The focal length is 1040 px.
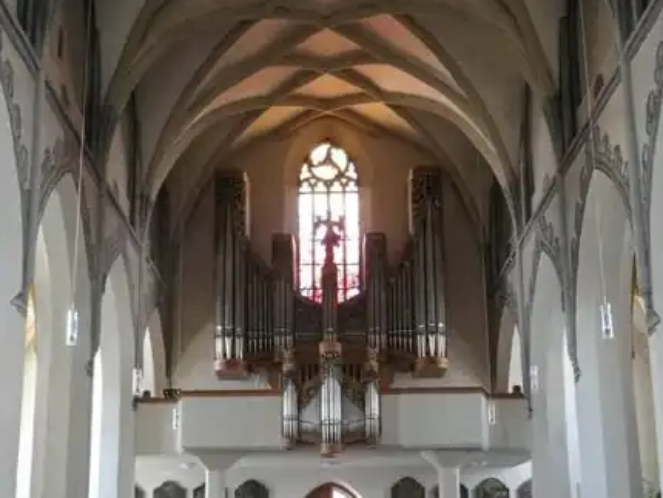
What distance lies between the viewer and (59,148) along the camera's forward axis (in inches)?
559

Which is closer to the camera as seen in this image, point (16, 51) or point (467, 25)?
point (16, 51)

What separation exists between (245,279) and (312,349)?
2.22 m

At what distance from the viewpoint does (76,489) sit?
15.3 metres

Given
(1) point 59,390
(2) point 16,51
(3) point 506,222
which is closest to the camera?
(2) point 16,51

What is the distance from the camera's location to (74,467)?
49.8ft

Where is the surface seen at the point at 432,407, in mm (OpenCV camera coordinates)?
(2048, 3226, 21206)

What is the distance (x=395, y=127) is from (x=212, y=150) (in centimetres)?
457

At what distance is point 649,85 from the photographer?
1185 centimetres

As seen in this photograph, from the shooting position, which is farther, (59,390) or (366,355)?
(366,355)

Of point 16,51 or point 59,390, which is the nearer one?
point 16,51

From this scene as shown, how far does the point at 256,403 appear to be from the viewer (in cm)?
2142

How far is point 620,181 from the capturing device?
43.5 feet

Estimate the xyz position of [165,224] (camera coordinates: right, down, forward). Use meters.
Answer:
(-3.90, -0.58, 24.49)

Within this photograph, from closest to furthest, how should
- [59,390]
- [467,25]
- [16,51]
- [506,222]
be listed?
[16,51]
[59,390]
[467,25]
[506,222]

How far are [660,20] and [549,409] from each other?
984cm

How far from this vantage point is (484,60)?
19503 mm

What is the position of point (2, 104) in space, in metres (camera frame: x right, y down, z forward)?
(-3.68, -1.62, 11.64)

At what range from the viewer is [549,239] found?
58.1 ft

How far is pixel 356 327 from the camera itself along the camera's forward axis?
2440cm

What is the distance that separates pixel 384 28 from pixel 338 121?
6524 millimetres

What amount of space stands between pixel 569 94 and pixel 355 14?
451 cm

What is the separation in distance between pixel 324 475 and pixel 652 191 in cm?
1512
